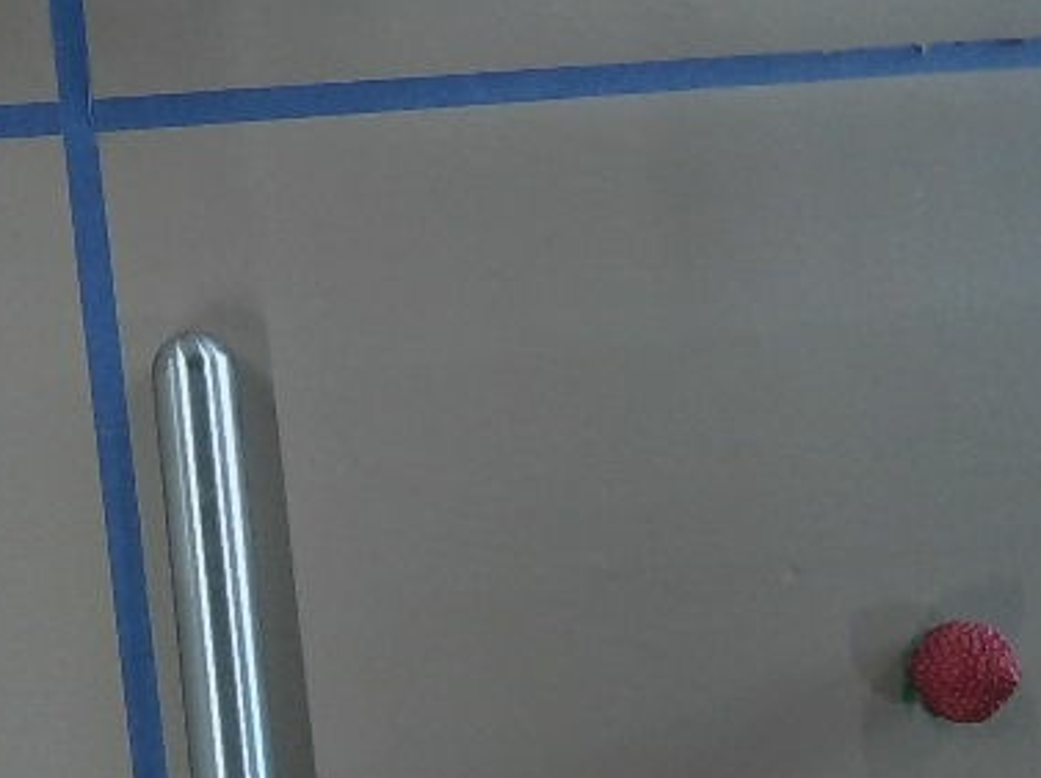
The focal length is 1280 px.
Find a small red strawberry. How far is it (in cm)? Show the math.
Pixel: (962, 671)
Opposite edges: (928, 706), (1000, 634)
Size in pixels = sqrt((1000 - 928)^2 + (706 - 634)^2) = 102 px
Real size ≈ 3.1 cm
Depth = focal length * real size / size in pixels = 1280 * 3.1 / 102 = 38.9 cm
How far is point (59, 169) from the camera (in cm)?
37.8
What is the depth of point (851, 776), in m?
0.411
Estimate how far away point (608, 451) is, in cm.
40.0
